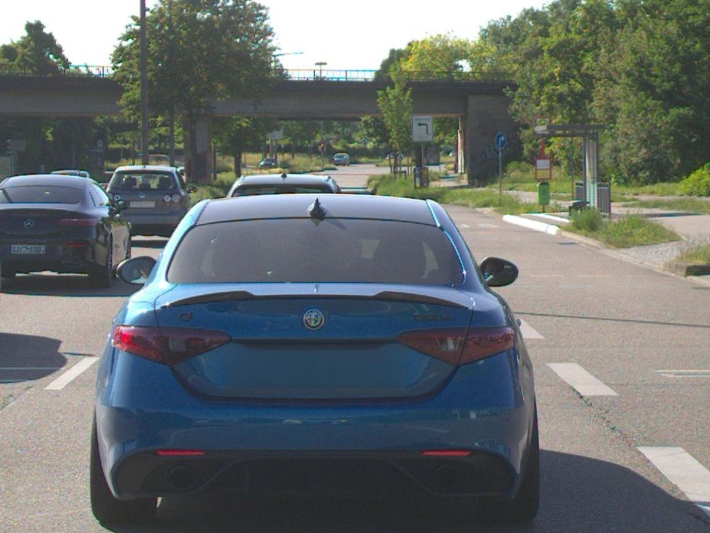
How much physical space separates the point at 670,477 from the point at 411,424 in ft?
11.1

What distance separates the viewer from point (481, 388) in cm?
954

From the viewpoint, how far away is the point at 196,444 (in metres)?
9.41

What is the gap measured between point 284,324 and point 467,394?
74 cm

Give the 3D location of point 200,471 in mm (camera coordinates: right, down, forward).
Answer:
(-581, 768, 9477)

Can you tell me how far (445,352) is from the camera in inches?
374

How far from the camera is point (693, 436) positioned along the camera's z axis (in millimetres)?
14481

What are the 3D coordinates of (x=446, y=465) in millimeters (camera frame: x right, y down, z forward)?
(345, 739, 9403)

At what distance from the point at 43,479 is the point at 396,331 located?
3.51 m

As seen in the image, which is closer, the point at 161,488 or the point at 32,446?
the point at 161,488

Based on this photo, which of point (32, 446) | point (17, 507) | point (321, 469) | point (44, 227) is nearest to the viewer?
point (321, 469)

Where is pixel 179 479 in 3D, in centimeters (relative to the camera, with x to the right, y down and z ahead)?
(-65, 78, 929)

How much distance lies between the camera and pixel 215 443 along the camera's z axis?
9389mm

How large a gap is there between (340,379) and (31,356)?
36.6ft

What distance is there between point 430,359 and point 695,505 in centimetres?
245

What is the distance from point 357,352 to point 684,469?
394cm

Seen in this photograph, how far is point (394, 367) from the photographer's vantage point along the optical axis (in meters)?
9.40

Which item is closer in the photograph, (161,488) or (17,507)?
(161,488)

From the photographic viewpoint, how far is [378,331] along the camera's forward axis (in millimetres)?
9438

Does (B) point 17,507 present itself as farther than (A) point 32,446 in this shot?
No

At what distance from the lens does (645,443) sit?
14096 millimetres

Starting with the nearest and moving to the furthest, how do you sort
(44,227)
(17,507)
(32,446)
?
(17,507) → (32,446) → (44,227)

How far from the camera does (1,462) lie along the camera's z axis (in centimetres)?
1318
